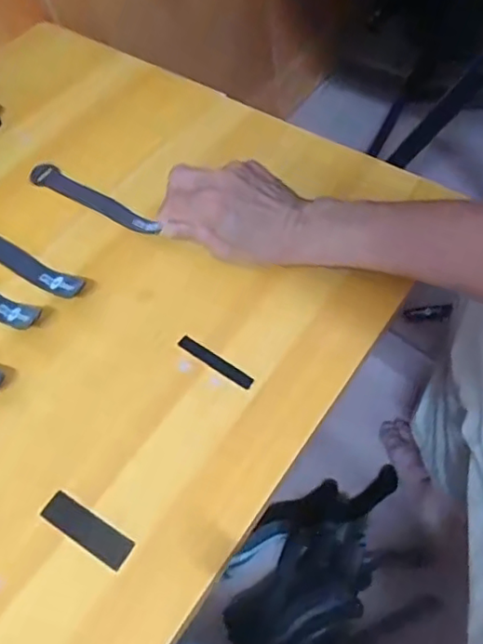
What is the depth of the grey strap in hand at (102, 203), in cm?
55.5
